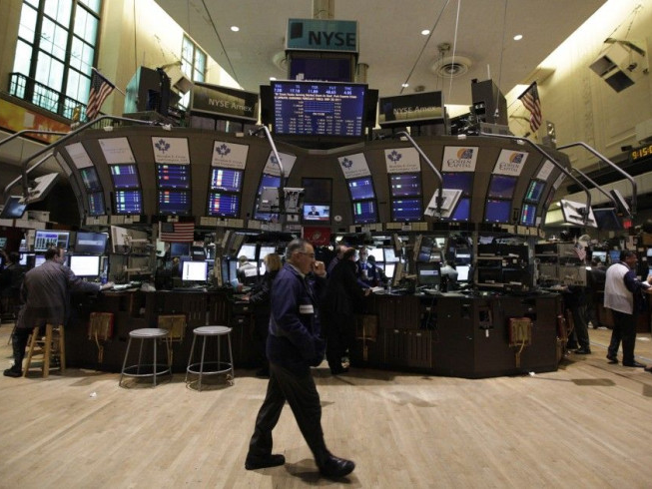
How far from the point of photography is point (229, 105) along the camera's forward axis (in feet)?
20.9

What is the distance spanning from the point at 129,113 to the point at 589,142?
13.8 metres

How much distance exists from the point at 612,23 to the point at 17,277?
674 inches

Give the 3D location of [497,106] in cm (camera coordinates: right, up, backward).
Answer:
(316, 255, -712)

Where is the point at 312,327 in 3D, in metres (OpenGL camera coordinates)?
(-0.09, -0.54, -2.47)

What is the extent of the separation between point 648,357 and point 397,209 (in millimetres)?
4593

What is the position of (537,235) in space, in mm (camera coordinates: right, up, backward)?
(3875, 173, -7111)

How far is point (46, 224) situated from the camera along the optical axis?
10.6 metres

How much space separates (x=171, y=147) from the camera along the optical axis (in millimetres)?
5670

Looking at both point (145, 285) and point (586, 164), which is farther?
point (586, 164)

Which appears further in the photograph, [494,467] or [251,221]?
[251,221]

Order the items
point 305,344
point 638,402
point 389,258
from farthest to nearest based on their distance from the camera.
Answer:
point 389,258
point 638,402
point 305,344

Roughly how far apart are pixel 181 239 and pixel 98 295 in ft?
4.32

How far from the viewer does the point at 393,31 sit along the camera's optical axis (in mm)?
10892

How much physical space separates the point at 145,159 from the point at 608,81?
12.2m

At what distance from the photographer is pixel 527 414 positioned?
3.68 metres

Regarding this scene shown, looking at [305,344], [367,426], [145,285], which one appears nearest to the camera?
[305,344]

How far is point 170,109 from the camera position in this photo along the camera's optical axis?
671cm

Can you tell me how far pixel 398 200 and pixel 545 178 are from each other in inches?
105

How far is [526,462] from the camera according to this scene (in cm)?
274

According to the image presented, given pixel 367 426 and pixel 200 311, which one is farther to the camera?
pixel 200 311

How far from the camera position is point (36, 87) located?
1042 cm

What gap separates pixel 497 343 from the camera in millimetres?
4920
